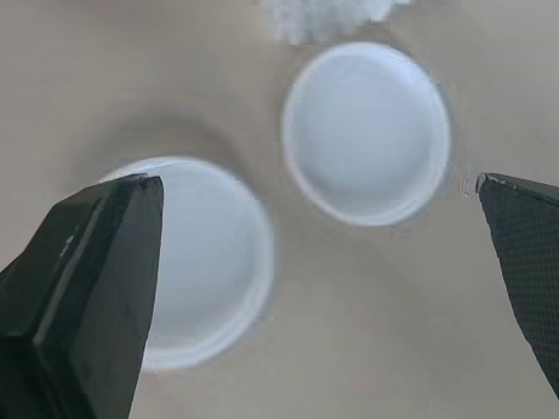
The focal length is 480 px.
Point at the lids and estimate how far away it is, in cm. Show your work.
Pixel: (368, 133)
Endpoints: (366, 42), (366, 225)
Size in pixels = 225 − 42 = 183 px
True size ≈ 7.1 cm
Distance = focal length × true size / size in pixels = 480 × 7.1 / 183 = 18.6 cm
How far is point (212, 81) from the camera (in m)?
0.174
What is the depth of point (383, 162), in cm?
18.7
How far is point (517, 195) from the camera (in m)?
0.088
